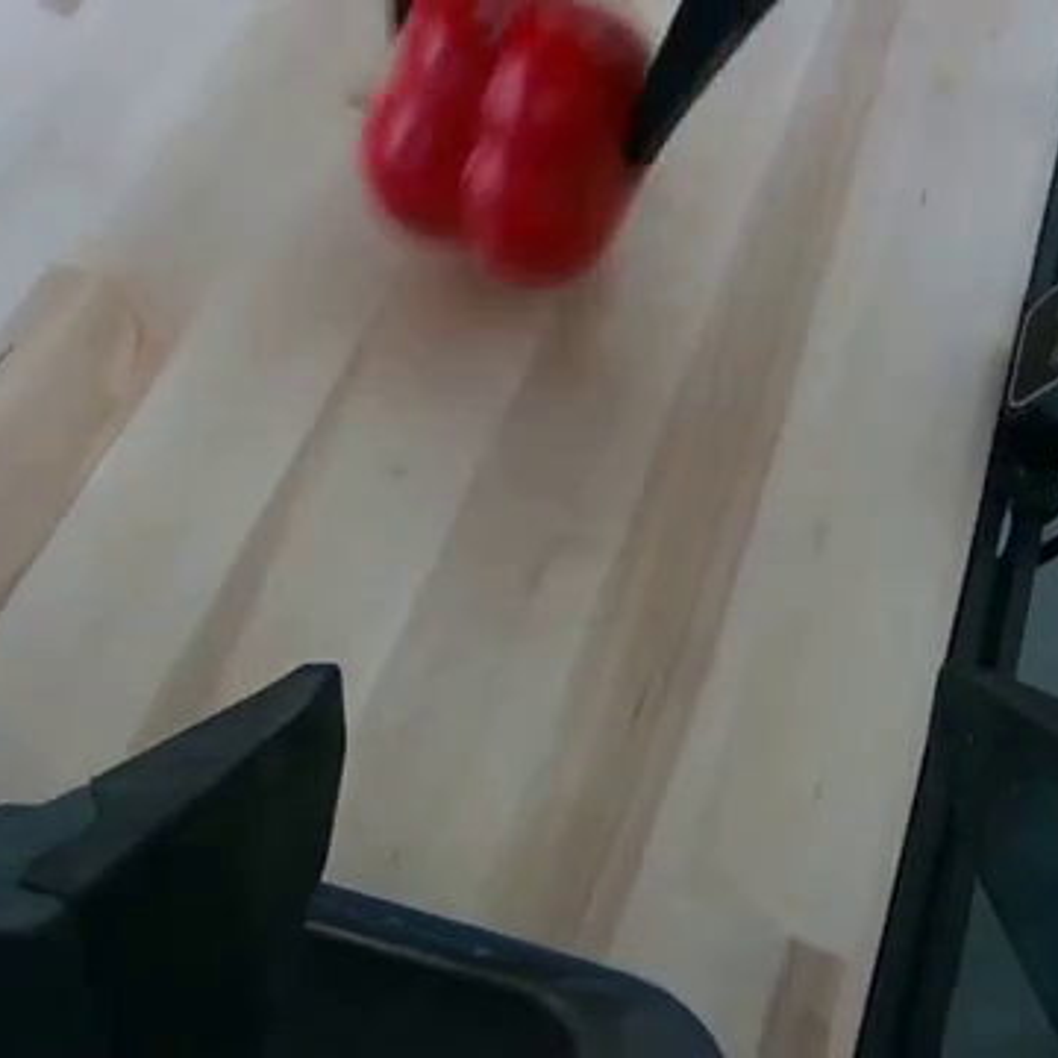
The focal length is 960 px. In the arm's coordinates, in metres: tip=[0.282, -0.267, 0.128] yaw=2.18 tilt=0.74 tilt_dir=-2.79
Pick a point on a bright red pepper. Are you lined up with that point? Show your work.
Bright red pepper: pixel (501, 174)
Spot straight below the gripper: (479, 808)
Error right in the image ≈ -0.008 m, after correcting for the viewing angle (in raw pixels, the point is right of the landing spot)
Error up in the image ≈ 0.139 m
Image right, in the arm's axes = (cos(yaw), sin(yaw)) = (cos(2.18), sin(2.18)) = (-0.572, 0.820)
Image up, in the arm's axes = (-sin(yaw), cos(yaw)) = (-0.820, -0.572)
Move = error right * image right + error up * image up = -0.008 * (-0.572, 0.820) + 0.139 * (-0.820, -0.572) = (-0.109, -0.086) m
Goal = tip + move = (0.282, -0.267) + (-0.109, -0.086) = (0.173, -0.353) m
Length of the move = sqrt((-0.109)^2 + (-0.086)^2) = 0.139 m
Lined up (within 0.02 m)? 0.139 >= 0.02, so no
